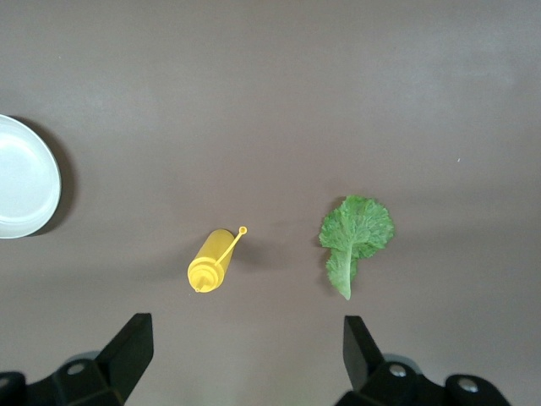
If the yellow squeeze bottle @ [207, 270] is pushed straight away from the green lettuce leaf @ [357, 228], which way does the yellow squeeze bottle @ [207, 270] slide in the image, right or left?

Left

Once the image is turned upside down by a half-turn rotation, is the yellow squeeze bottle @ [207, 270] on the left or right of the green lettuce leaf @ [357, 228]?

Right

